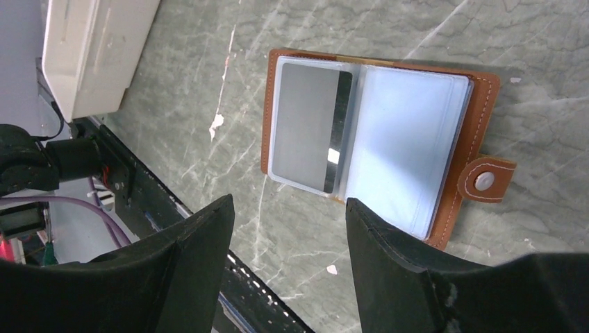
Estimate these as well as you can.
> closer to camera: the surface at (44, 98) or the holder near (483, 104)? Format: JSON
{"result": "holder near (483, 104)"}
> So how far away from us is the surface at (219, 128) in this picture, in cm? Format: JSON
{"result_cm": 30.1}
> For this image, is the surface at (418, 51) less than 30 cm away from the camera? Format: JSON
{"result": true}
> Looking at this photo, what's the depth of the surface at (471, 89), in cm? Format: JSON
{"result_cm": 15.0}
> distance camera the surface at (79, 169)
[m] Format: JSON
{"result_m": 0.441}
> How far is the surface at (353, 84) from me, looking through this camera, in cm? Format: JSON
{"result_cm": 19.1}
